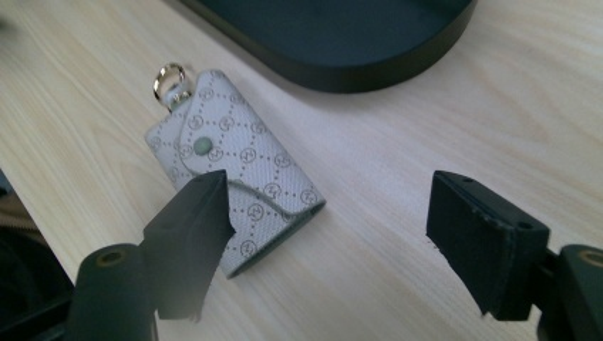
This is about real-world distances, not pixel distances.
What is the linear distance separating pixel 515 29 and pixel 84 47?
308 mm

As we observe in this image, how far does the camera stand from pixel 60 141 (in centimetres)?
22.6

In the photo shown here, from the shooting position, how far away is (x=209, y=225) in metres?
0.082

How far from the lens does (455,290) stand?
14.8 cm

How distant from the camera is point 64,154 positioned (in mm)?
222

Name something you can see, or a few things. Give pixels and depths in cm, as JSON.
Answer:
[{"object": "key pouch", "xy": [235, 182], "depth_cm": 15.6}]

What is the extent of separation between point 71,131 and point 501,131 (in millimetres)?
283

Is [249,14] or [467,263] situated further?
[249,14]

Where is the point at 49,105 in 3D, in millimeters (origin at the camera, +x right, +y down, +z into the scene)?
(-196, -50, 239)

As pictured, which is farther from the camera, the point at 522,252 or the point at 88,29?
the point at 88,29

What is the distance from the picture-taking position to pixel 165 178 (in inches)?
7.80

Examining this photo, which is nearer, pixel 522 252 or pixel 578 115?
pixel 522 252

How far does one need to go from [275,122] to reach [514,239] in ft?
0.487

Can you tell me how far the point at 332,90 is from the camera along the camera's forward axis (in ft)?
0.609

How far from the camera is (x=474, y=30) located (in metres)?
0.181

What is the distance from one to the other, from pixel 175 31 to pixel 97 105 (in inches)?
3.15

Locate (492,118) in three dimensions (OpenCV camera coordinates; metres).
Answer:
(0.103, -0.028, 0.165)

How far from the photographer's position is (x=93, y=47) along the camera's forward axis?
0.246 metres
